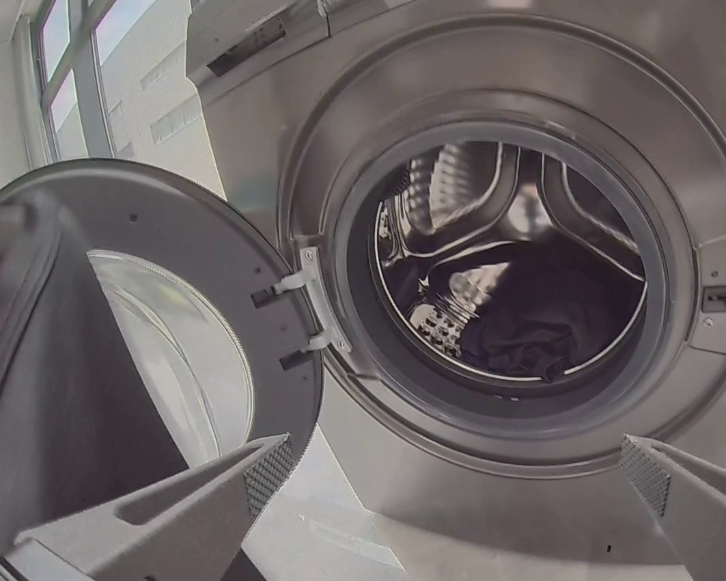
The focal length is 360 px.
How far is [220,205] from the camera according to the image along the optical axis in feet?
1.13

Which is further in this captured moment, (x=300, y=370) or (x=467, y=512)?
(x=467, y=512)

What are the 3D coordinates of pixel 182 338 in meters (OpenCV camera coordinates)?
(-0.166, 0.045, 0.318)

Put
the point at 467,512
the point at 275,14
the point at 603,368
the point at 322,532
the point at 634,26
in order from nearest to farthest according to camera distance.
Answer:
the point at 634,26, the point at 275,14, the point at 603,368, the point at 467,512, the point at 322,532

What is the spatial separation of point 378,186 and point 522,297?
0.904ft

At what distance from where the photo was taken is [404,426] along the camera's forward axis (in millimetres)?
431

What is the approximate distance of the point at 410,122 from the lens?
26.0 centimetres

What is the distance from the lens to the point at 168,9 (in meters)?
1.33

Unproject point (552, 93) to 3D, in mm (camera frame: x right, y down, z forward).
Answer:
(122, -133, 192)

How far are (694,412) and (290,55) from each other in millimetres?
486

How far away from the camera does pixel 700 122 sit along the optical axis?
0.14 m

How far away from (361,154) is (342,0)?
129 millimetres

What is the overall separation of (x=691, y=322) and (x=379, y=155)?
28.8cm

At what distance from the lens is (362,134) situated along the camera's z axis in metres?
0.29

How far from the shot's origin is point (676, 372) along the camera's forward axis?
21.8cm

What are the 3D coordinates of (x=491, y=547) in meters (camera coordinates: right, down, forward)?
(0.181, 0.416, 0.474)

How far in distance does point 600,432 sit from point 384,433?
0.874 ft

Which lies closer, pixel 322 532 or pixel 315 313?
pixel 315 313

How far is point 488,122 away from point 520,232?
13.30 inches

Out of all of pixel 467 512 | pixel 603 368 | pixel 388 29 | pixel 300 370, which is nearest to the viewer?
pixel 388 29

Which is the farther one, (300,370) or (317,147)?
(300,370)

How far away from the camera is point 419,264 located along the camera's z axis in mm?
662

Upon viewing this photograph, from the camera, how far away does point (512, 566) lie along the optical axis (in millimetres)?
438
